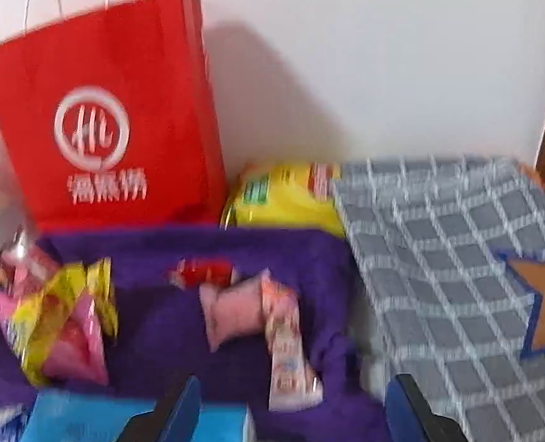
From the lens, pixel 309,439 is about 23.1 cm away.
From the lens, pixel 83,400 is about 21.1 cm away.
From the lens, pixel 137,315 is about 34.4 cm away.
